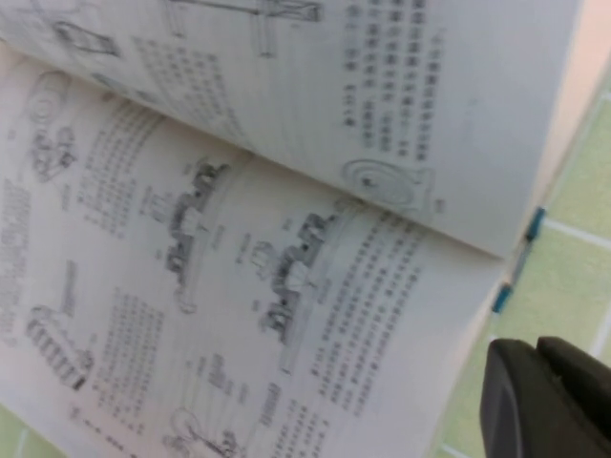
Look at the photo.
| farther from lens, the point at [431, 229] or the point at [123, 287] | the point at [123, 287] |
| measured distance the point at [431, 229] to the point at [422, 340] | 4.3cm |
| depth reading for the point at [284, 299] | 23.3cm |
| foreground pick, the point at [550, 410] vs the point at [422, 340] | the point at [550, 410] |
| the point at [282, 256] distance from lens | 23.3cm |
